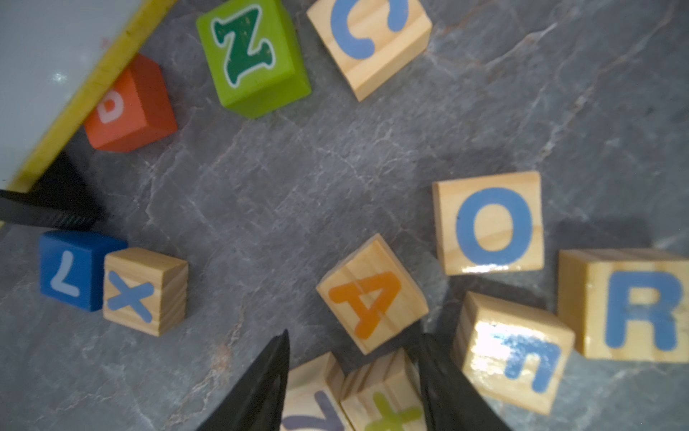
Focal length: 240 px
Input: After a left-right mirror of this image, would the blue-lettered cube at (73, 252) sit in the left or right half?
Output: right
Input: After rotating the picture a whole turn, is the blue-lettered cube at (73, 252) on the left or right of the block at (489, 217)?
Output: left
